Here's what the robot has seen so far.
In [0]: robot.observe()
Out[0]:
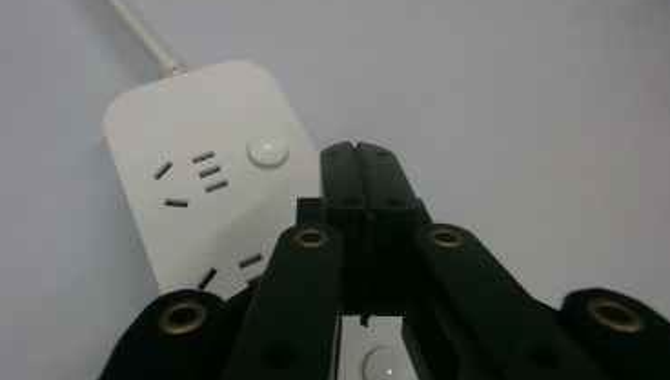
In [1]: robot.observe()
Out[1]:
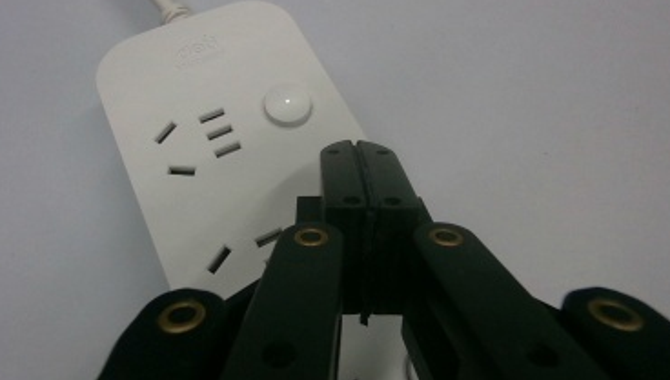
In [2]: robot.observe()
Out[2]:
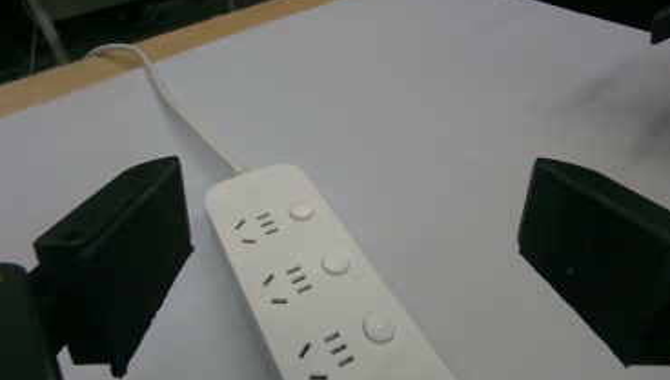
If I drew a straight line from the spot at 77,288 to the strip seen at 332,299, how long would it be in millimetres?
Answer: 150 millimetres
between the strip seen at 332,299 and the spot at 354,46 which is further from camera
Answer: the spot at 354,46
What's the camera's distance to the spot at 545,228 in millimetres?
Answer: 88 millimetres
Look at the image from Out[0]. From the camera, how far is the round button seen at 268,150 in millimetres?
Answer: 147 millimetres
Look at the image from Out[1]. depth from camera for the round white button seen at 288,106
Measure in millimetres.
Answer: 123 millimetres
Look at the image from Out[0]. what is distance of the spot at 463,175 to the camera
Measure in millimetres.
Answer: 193 millimetres
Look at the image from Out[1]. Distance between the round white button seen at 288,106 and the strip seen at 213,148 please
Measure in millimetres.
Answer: 26 millimetres
